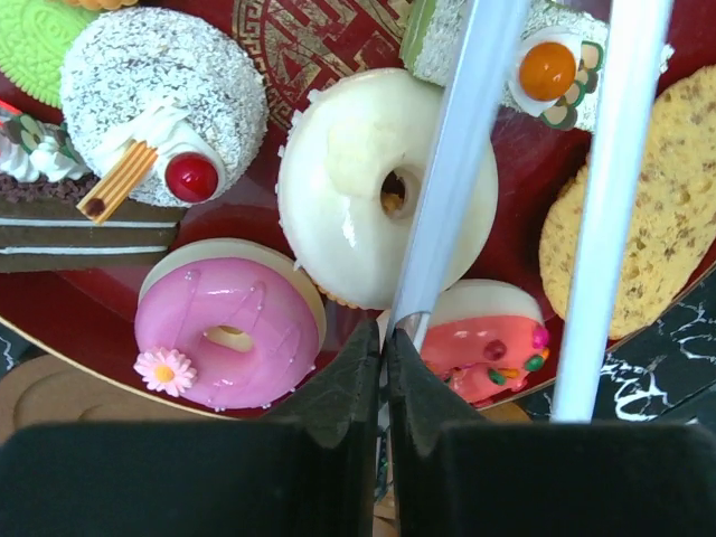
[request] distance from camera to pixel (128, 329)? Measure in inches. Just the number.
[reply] 7.9
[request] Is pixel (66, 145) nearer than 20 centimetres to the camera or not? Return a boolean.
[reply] True
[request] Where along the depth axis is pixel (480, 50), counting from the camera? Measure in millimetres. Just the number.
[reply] 102
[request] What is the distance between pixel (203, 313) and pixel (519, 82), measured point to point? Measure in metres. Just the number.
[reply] 0.122
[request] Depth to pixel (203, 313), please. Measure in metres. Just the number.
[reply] 0.168
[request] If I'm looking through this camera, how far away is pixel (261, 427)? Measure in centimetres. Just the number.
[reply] 3.4
